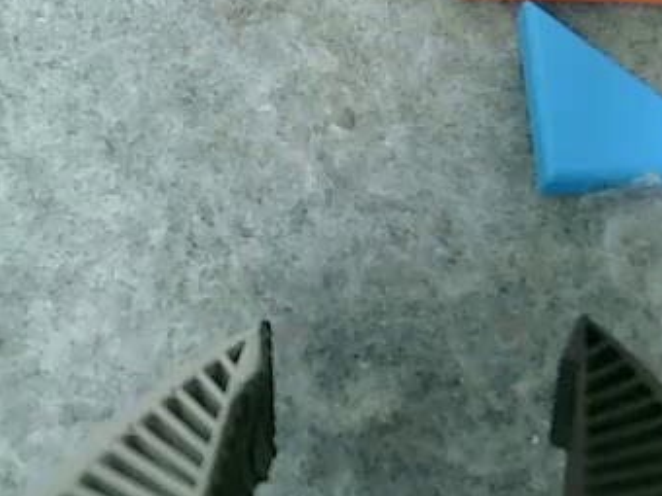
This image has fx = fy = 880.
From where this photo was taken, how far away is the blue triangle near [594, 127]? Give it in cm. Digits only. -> 14.4
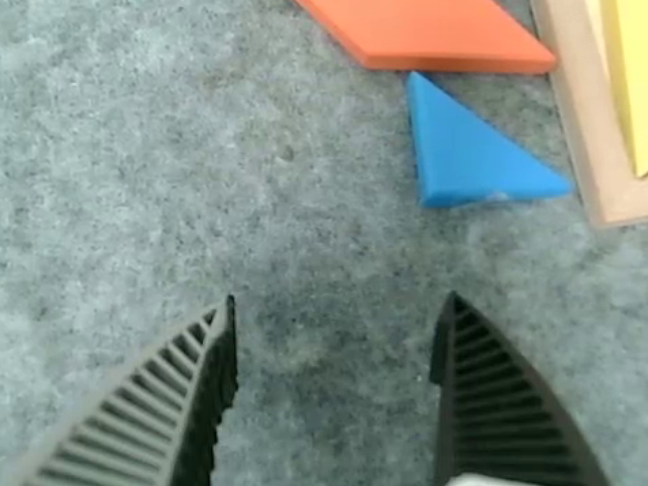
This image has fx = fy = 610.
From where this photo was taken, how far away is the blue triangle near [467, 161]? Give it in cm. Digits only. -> 14.7
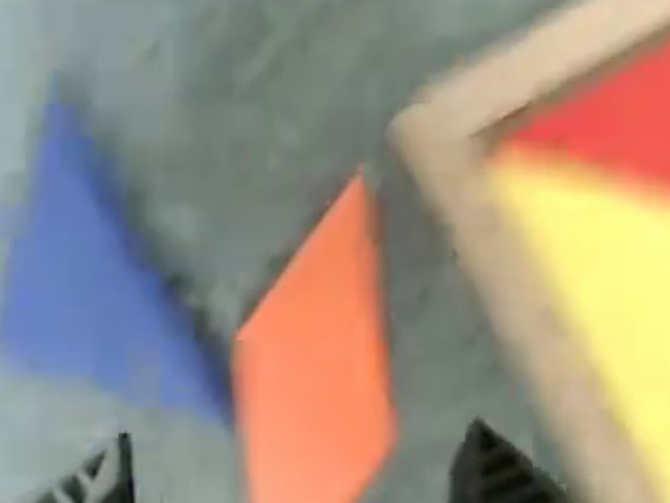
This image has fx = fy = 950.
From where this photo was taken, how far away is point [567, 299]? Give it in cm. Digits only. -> 17.2
